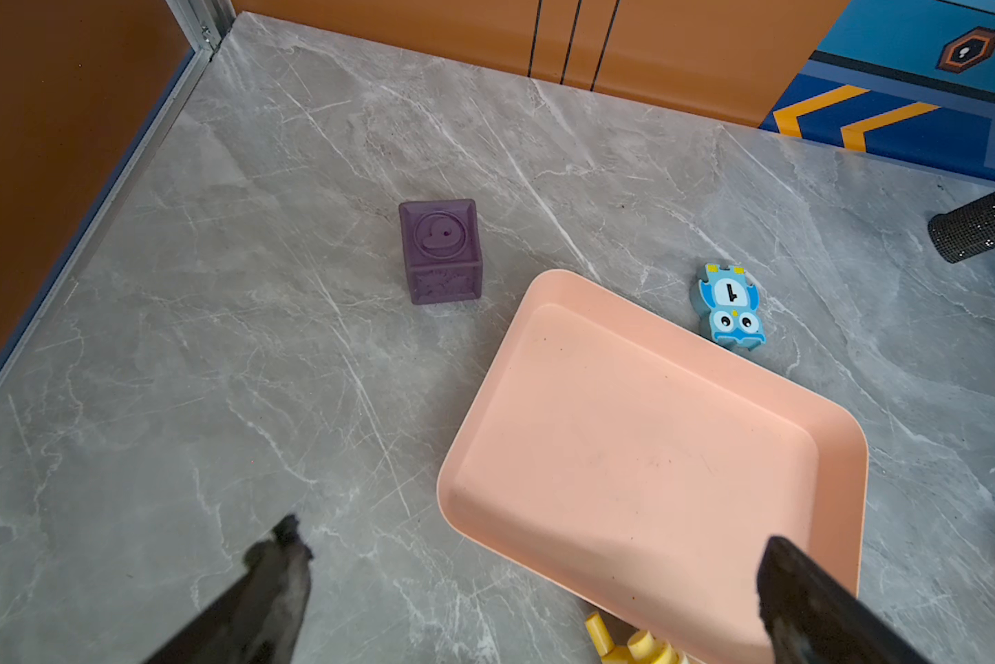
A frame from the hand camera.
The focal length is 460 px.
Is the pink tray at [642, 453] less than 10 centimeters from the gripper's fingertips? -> no
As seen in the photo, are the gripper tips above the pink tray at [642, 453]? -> no
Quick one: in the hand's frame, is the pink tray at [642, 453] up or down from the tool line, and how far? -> 16.2 centimeters down
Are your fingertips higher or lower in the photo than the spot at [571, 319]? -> lower
